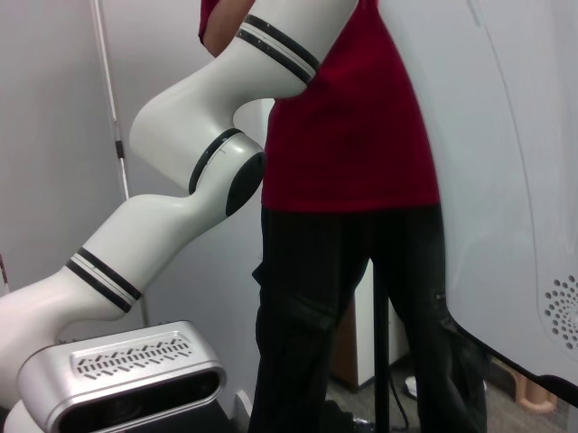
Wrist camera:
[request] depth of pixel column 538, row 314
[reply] 29.1 centimeters.
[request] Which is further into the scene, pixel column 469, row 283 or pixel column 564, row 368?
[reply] Pixel column 469, row 283.
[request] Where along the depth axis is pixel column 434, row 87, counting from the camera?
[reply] 32.1 centimeters.
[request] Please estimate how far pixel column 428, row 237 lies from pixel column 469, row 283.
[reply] 54.9 centimeters.
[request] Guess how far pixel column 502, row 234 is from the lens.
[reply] 30.3 centimeters.
